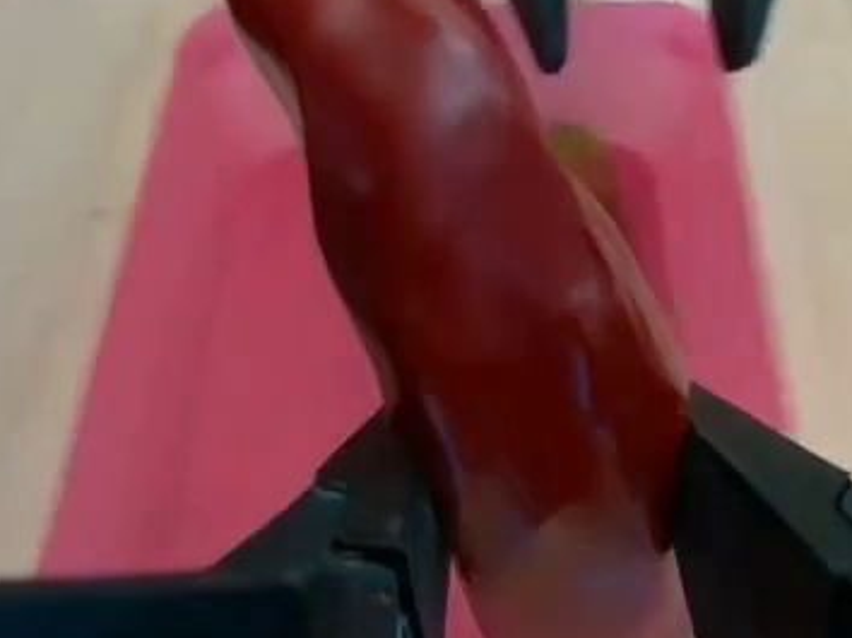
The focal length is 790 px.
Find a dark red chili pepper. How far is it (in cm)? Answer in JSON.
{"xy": [489, 280], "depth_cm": 7.5}
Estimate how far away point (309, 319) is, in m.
0.295
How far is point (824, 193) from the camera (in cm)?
31.7
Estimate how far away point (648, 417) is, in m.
0.086
